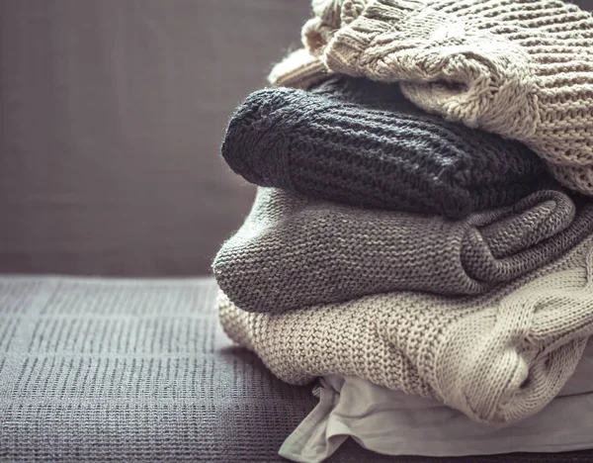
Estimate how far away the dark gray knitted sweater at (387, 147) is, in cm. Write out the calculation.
Opposite edges: (231, 118), (554, 184)
Physical size ≈ 27.0 cm
Apparent size = sqrt((554 - 231)^2 + (184 - 118)^2) = 330 px
Focal length ≈ 730 px
Depth = focal length * physical size / apparent size = 730 * 27.0 / 330 = 59.7 cm
